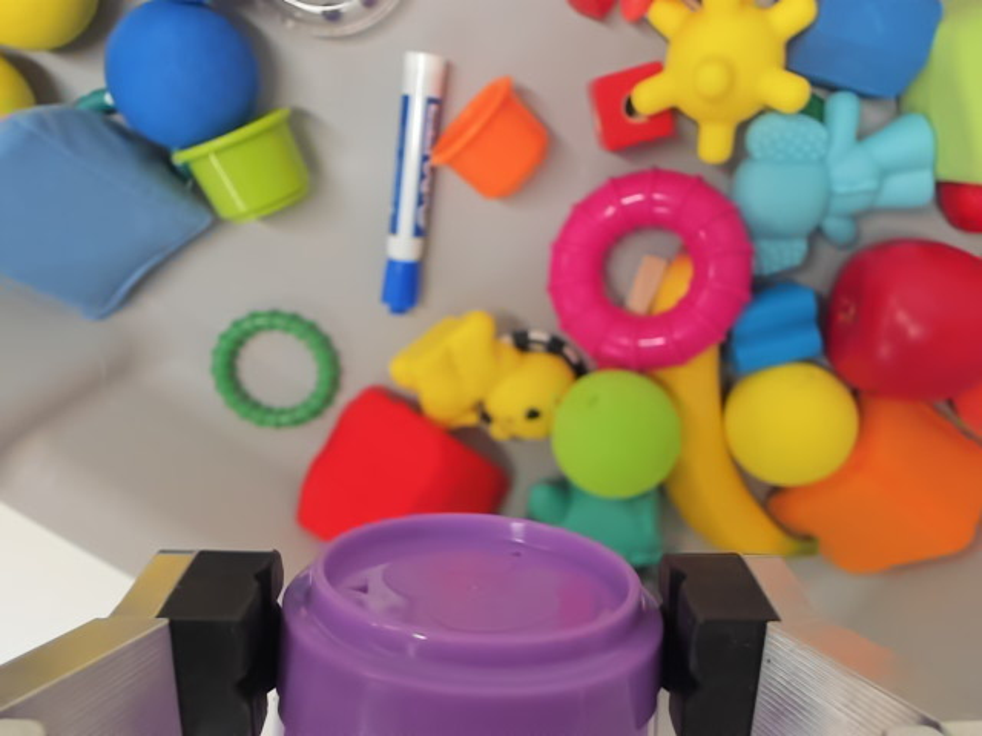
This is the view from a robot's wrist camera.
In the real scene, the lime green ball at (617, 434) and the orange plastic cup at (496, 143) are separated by 14.0 centimeters, point to point.
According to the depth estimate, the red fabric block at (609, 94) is 34.6 centimeters from the camera.
